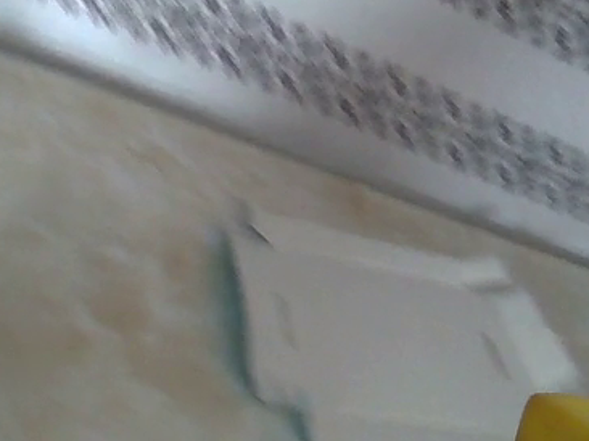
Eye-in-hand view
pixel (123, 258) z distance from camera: 16 inches
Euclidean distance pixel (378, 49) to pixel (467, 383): 11 inches
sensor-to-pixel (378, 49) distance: 21 inches
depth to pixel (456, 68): 22 inches
